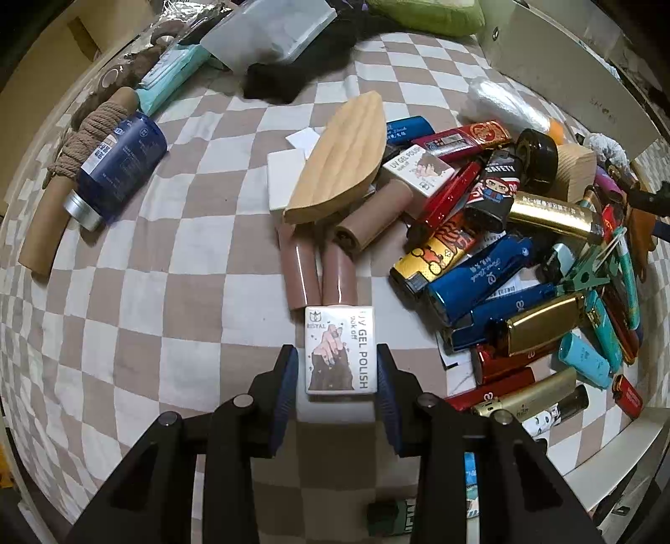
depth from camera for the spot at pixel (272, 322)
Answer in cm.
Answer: 12.5
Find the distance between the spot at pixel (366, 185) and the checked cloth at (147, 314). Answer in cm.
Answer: 13.8
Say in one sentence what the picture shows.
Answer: A black gripper is positioned around a small gel polish box on a checked tablecloth cluttered with many small, colourful items.
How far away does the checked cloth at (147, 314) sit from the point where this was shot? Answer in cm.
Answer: 12.1
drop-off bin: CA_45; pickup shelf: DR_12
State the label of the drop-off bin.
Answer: CA_45
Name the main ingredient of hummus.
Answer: Chickpeas
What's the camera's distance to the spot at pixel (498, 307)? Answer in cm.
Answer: 11.3
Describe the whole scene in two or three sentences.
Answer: A black two-fingered gripper reaches over a table covered with a brown and white checked cloth, with a small white box labelled gel polish between its fingers. Behind the box are pinkish-brown cylinders and a smooth, pointed wooden piece, and to the right is a crowded pile of colourful tubes, lighters and other small items. A dark blue can and a brown tube wrapped with cord lie on the left, with bags and other items along the far edge.
